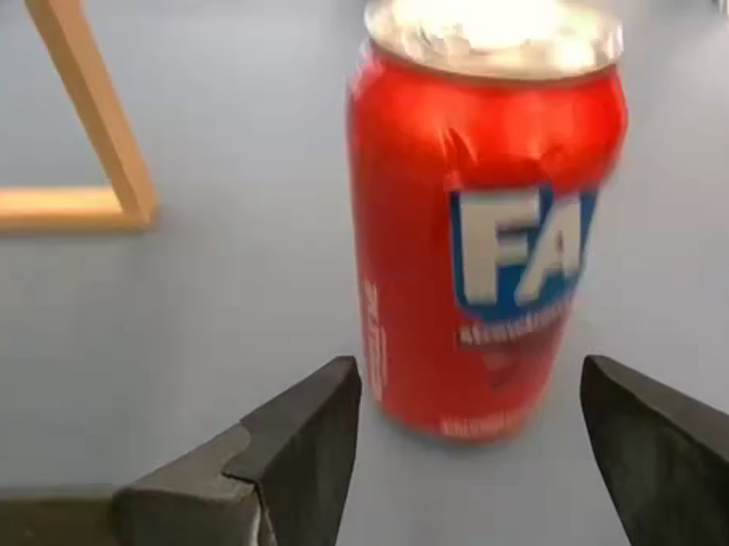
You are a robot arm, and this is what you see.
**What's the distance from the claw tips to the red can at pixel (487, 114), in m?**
0.054

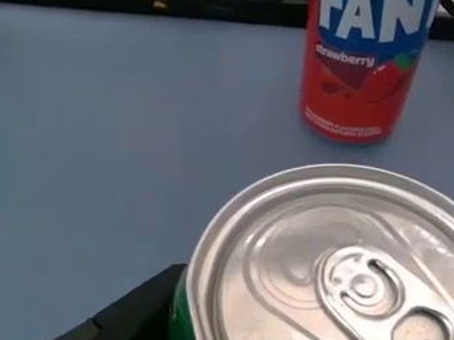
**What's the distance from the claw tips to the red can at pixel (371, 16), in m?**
0.145

